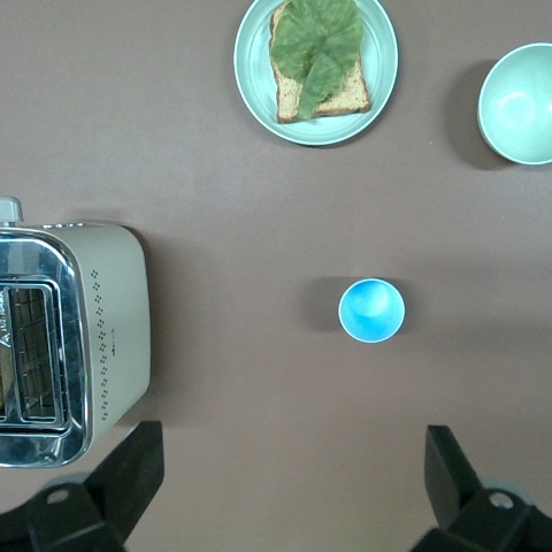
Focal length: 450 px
**Swiping the toaster away from the gripper: left or right, from the camera's view? Return JSON.**
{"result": "left"}

**If I want a cropped picture showing the blue cup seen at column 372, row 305 without the toaster, should I cut from the right or left side? Return JSON.**
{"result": "left"}

**Is a right pan the correct fix for the blue cup being off-centre? Return JSON.**
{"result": "yes"}

